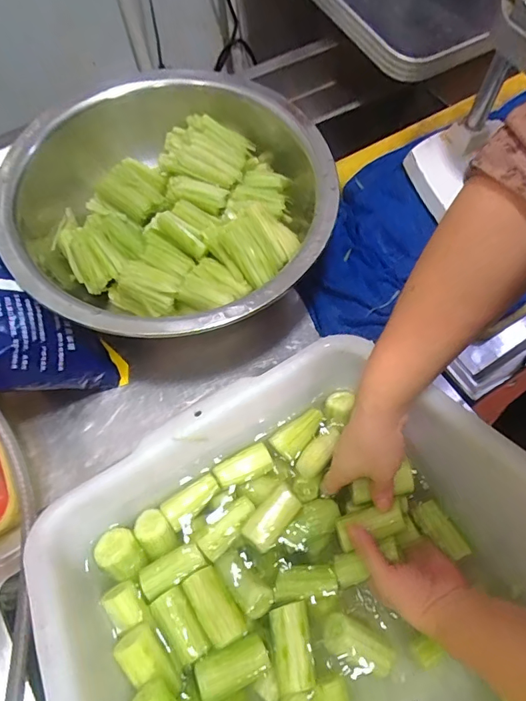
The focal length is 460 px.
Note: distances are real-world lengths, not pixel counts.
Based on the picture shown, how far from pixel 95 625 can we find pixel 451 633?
301 millimetres

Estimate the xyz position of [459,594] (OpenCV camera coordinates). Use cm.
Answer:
(17.1, 21.1, 37.7)

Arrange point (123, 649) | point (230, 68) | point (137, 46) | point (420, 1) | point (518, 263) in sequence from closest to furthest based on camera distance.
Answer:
point (518, 263) → point (123, 649) → point (420, 1) → point (230, 68) → point (137, 46)

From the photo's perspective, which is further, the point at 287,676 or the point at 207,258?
the point at 207,258

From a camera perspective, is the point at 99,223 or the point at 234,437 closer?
the point at 234,437

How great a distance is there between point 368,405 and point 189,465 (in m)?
0.191

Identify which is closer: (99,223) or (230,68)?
(99,223)

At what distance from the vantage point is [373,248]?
0.553 meters

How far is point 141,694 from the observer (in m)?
0.358

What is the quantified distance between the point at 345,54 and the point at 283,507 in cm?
64.6

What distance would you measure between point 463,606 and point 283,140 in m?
0.559

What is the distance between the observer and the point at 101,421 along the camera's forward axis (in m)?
0.476

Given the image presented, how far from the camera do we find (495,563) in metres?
0.422

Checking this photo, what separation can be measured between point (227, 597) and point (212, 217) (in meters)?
0.390

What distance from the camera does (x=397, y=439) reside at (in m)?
0.385

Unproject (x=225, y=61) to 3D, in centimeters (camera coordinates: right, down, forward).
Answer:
(-6.5, -51.4, 85.2)

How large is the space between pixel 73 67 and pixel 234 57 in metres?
0.349

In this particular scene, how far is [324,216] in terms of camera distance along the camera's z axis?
46.5cm

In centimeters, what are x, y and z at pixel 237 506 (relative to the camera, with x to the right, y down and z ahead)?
(-2.5, 15.7, 45.0)

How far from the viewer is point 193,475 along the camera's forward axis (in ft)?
1.493

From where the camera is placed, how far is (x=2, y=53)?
814mm

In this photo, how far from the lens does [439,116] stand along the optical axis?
65.8 centimetres

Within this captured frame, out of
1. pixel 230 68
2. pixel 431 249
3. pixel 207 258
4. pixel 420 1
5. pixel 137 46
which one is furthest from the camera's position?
pixel 137 46
